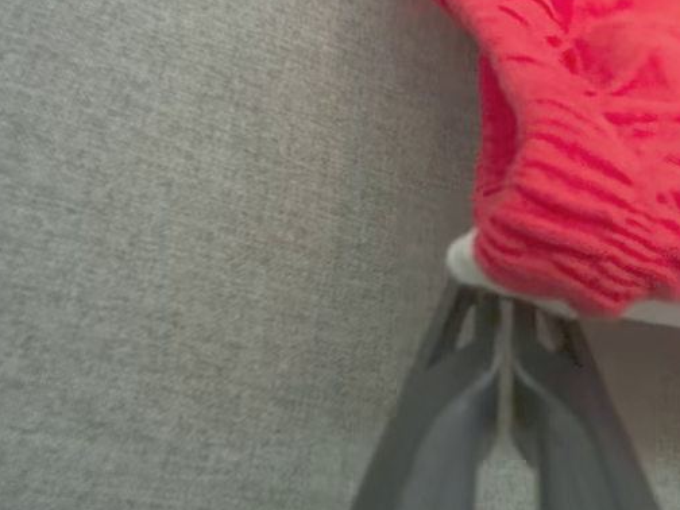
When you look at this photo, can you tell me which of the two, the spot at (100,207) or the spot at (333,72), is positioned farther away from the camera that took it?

the spot at (333,72)

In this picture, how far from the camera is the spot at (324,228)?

0.148 m

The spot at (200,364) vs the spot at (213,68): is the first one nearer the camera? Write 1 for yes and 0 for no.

1

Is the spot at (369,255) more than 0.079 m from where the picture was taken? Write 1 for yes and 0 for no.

1

